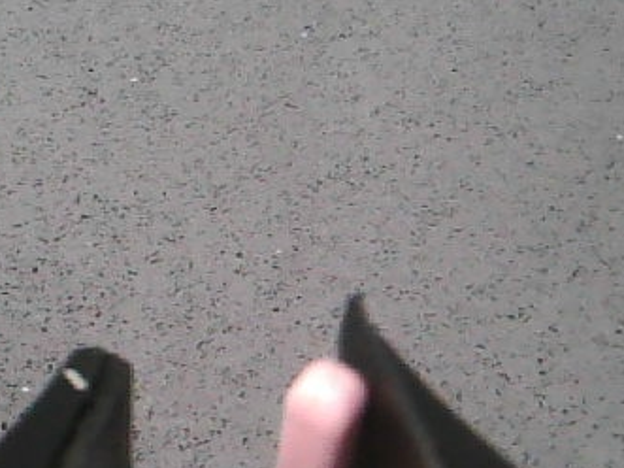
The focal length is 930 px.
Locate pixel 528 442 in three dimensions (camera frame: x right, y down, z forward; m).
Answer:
(0.078, 0.075, 0.361)

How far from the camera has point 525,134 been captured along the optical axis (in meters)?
0.460

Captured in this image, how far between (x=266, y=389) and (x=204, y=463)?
3.8 centimetres

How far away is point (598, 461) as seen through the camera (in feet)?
1.179

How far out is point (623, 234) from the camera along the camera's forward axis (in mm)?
426

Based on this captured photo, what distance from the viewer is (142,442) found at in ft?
1.136

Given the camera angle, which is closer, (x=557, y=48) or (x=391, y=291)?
(x=391, y=291)

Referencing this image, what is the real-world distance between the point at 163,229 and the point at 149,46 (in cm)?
12.4

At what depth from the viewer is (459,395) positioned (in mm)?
370

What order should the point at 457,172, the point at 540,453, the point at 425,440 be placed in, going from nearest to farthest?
the point at 425,440 → the point at 540,453 → the point at 457,172

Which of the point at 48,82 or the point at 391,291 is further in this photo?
the point at 48,82

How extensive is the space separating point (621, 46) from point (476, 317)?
0.651ft

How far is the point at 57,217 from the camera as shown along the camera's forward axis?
0.407 meters

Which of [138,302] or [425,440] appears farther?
[138,302]

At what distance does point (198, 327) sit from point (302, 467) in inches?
10.93

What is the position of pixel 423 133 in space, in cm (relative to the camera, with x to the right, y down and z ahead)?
(5.4, -4.9, 45.6)

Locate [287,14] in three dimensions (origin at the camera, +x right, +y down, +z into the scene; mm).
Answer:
(-13, -121, 504)

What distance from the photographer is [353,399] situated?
99 mm

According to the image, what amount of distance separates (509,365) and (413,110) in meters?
0.142

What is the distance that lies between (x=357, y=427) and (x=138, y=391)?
27.1cm

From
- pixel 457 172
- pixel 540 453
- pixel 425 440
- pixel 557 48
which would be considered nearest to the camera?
pixel 425 440

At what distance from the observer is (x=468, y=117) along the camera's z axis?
464 millimetres

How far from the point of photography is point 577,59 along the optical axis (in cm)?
49.6
